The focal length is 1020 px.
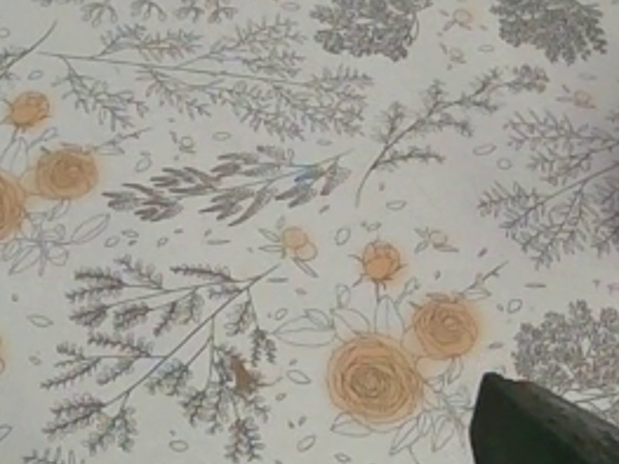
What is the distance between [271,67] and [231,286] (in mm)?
123

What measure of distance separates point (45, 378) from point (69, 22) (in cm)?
18.6

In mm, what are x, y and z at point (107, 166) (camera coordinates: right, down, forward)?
(-91, -29, 446)

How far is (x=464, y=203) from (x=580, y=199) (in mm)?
55

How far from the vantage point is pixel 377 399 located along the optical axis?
410 millimetres

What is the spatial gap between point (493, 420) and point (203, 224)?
1.003 feet

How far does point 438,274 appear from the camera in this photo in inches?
17.59

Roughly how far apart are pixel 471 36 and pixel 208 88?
13.9 cm

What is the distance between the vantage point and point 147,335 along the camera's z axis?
1.336 feet

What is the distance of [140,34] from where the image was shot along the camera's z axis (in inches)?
19.28

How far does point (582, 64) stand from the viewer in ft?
1.73

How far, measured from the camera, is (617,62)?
0.53m

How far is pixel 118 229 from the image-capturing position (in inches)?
16.96

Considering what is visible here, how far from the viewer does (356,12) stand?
20.45 inches

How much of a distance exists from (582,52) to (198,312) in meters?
0.25

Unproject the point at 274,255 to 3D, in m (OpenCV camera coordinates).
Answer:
(-0.016, 0.010, 0.437)

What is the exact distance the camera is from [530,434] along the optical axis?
12.7 cm

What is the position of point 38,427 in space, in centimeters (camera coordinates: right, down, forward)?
(-10.5, 7.5, 37.9)
